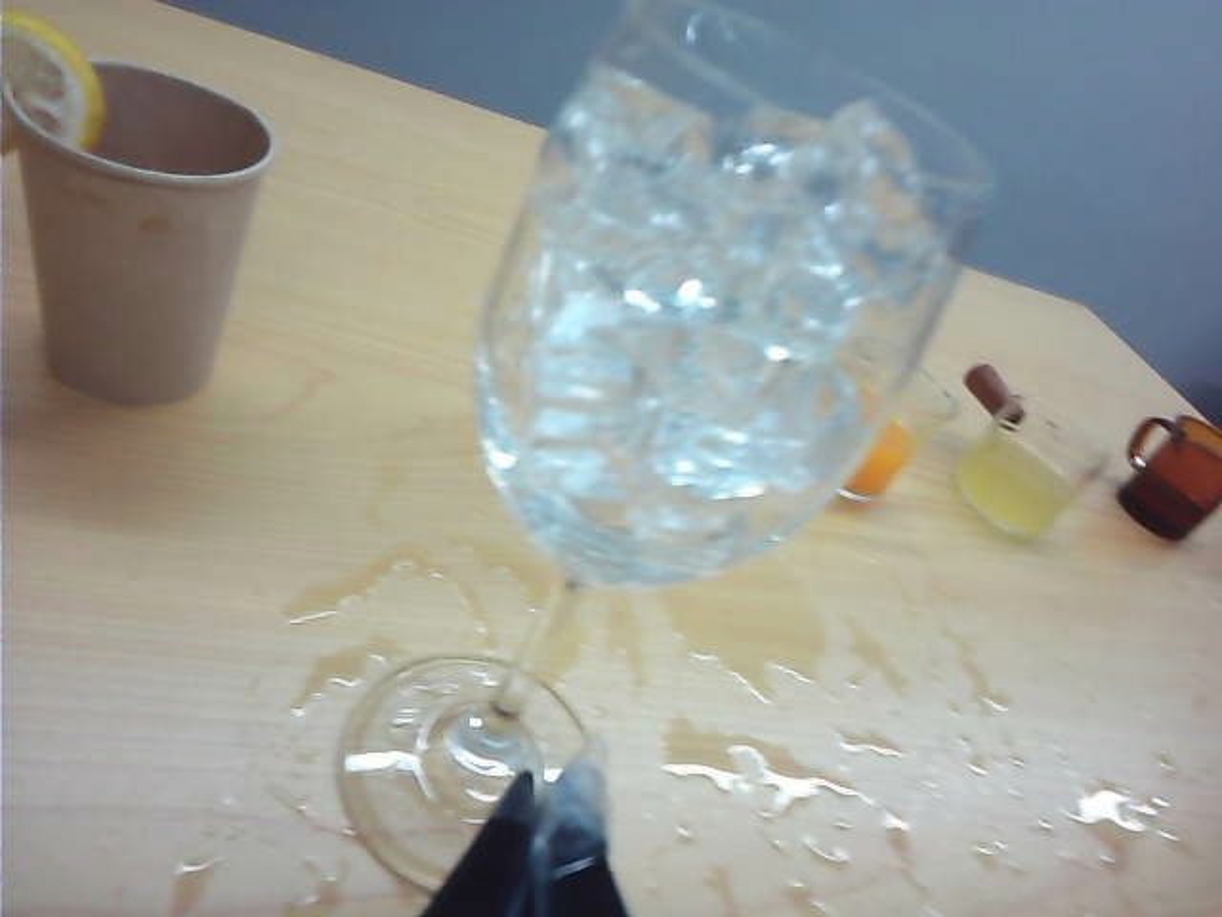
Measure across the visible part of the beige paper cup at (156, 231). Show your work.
Physical span ≈ 11.0 cm
Opposite edges: (132, 65), (181, 395)
Span in the image = sqrt((181 - 132)^2 + (395 - 65)^2) = 334 px
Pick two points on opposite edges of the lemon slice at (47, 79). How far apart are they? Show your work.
Physical span ≈ 2.5 cm
Opposite edges: (21, 106), (79, 48)
Span in the image = sqrt((79 - 21)^2 + (106 - 48)^2) = 82 px
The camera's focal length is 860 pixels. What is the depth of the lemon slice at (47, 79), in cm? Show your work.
Depth = focal length * physical span / span in the image = 860 * 2.5 / 82 = 26.2 cm
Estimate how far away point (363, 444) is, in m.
0.332
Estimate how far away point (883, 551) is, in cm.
41.8
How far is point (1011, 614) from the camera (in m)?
0.420
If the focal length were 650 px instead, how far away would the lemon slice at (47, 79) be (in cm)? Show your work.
Depth = focal length * physical span / span in the image = 650 * 2.5 / 82 = 19.8 cm
